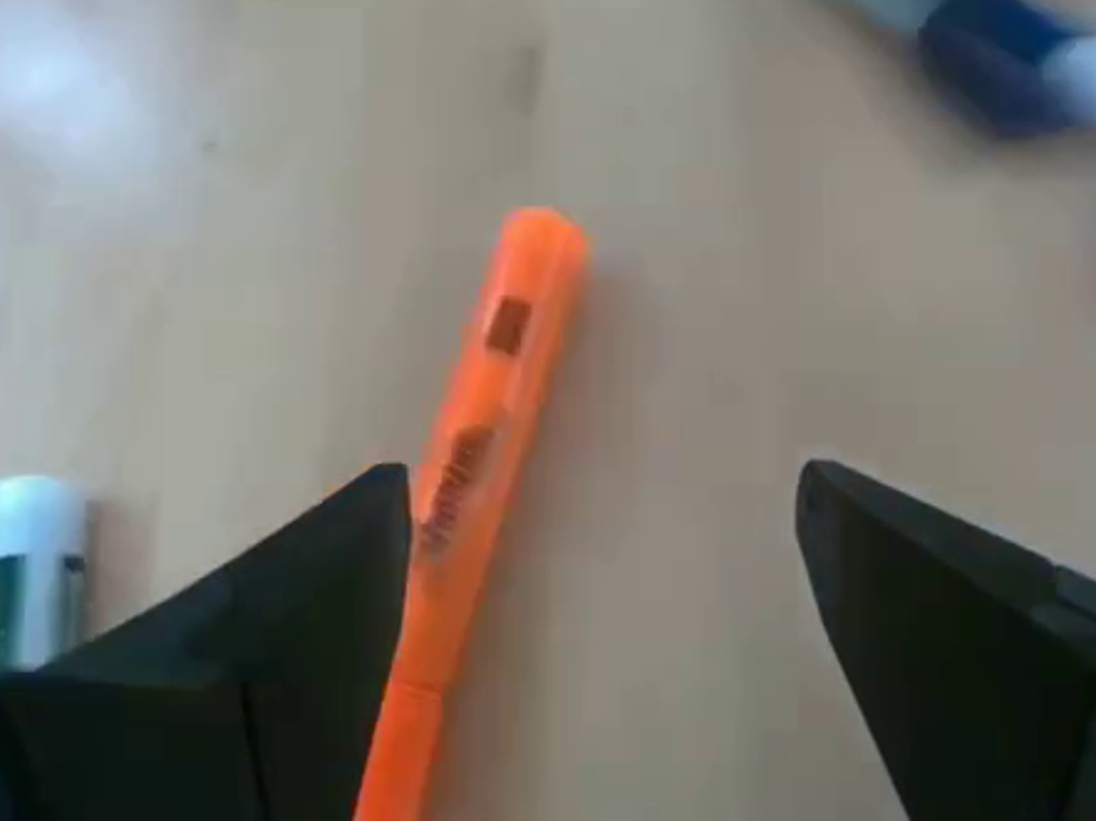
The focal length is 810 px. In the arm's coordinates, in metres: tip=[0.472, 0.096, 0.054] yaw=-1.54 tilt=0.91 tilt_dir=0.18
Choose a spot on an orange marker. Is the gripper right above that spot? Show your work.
Orange marker: pixel (472, 489)
Where the gripper would land: (617, 592)
Offset right in the image ≈ -0.024 m
Offset up in the image ≈ 0.017 m
Image right, in the arm's axes = (cos(yaw), sin(yaw)) = (cos(-1.54), sin(-1.54)) = (0.031, -1.000)
Image up, in the arm's axes = (-sin(yaw), cos(yaw)) = (1.000, 0.031)
Move = offset right * image right + offset up * image up = -0.024 * (0.031, -1.000) + 0.017 * (1.000, 0.031) = (0.016, 0.025) m
Goal = tip + move = (0.472, 0.096) + (0.016, 0.025) = (0.488, 0.121) m
Length of the move = sqrt(0.016^2 + 0.025^2) = 0.030 m
Lined up (within 0.02 m)? 0.030 >= 0.02, so no
